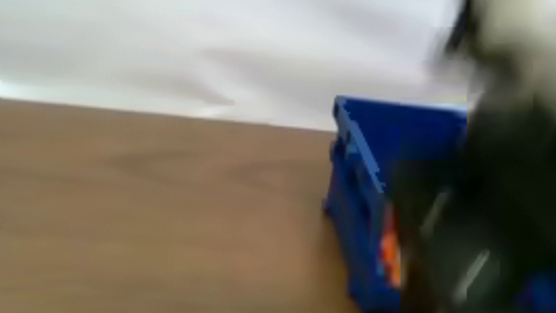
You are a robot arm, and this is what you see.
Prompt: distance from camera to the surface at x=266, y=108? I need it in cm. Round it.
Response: 61 cm.

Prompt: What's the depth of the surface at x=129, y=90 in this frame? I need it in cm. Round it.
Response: 60 cm.

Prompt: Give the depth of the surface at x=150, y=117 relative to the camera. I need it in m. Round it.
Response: 0.60 m.

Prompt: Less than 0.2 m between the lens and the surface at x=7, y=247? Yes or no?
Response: No.

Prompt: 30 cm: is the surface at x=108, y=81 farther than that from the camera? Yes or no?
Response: Yes.

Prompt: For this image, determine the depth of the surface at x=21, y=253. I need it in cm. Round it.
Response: 40 cm.

